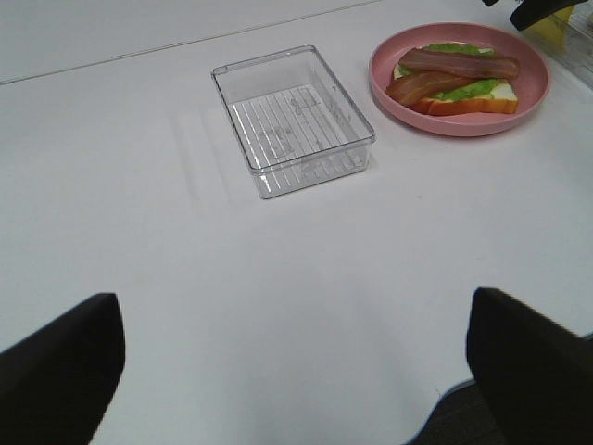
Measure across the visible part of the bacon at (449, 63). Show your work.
Physical size ≈ 13.7 cm
Edge pixels: (400, 59), (518, 69)
Apparent size = sqrt((518 - 400)^2 + (69 - 59)^2) = 118 px
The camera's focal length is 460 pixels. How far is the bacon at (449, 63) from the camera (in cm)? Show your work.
Depth = focal length * physical size / apparent size = 460 * 13.7 / 118 = 53.4 cm
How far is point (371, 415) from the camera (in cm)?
33.3
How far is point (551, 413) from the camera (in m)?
0.087
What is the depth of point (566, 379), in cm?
8.3
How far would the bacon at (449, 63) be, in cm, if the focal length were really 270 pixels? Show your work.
Depth = focal length * physical size / apparent size = 270 * 13.7 / 118 = 31.3 cm
